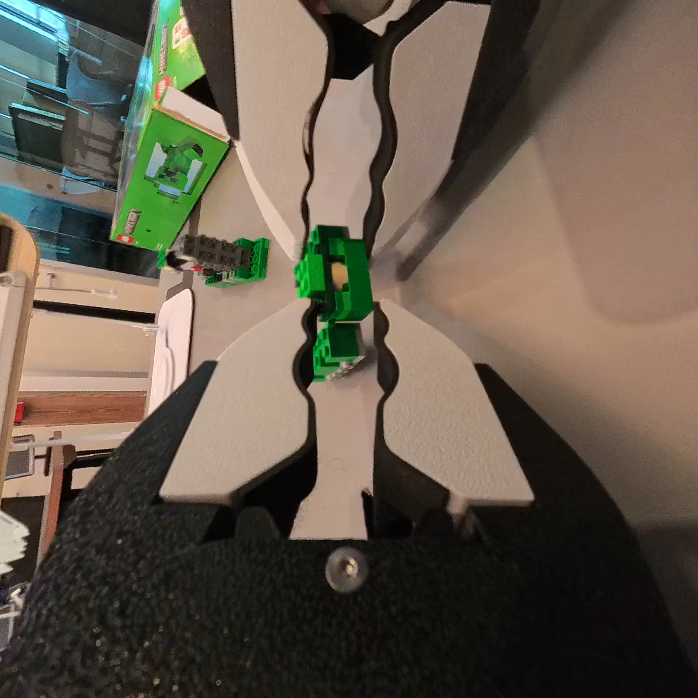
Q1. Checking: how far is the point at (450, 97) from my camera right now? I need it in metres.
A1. approx. 0.105 m

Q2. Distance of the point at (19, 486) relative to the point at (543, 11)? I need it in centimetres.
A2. approx. 361.3 cm

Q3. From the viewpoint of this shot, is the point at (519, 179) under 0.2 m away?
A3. yes

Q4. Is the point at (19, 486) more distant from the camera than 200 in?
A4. no

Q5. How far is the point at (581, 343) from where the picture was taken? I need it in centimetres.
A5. approx. 10.5 cm

